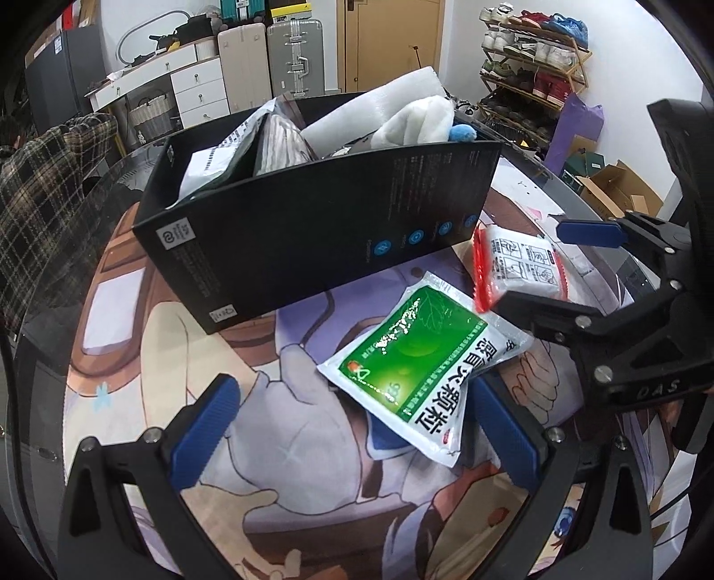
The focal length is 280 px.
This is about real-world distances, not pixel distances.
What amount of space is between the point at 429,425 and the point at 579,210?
0.982 ft

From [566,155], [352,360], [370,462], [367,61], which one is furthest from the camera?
[367,61]

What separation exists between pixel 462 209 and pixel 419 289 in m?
0.055

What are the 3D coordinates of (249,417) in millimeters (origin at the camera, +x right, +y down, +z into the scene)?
(-46, 53, 105)

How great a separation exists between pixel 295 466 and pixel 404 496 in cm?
4.6

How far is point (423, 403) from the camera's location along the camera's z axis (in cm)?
10.0

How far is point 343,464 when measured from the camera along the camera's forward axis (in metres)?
0.095

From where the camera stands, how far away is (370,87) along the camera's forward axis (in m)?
1.847

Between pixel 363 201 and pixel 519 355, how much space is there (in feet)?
0.361

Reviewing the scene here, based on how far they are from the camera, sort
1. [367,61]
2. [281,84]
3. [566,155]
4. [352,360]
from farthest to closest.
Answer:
1. [367,61]
2. [281,84]
3. [566,155]
4. [352,360]

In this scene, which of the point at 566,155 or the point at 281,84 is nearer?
the point at 566,155

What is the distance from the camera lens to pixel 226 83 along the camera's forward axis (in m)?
1.188

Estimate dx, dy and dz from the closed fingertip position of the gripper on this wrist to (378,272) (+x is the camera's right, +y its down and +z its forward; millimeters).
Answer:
(13, -48, 24)

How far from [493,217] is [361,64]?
235.4 cm

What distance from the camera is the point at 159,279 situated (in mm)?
151

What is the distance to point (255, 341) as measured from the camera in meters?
0.128

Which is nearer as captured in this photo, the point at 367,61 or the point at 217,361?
the point at 217,361

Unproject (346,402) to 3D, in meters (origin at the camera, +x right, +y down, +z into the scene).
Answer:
(-0.004, 0.045, 0.112)

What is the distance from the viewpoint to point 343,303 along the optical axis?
14.2 centimetres

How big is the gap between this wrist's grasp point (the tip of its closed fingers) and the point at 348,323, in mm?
22

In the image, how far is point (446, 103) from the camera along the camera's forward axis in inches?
4.22

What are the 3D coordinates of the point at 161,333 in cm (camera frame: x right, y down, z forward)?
(-11.1, 2.1, 12.8)

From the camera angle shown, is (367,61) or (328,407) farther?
(367,61)

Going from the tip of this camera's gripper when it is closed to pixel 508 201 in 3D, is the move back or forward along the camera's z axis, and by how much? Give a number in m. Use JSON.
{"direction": "forward", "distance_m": 0.079}

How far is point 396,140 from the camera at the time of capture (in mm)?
127

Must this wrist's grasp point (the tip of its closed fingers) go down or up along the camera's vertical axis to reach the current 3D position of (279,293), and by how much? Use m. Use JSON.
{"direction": "up", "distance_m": 0.036}

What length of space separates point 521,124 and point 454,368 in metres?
1.636
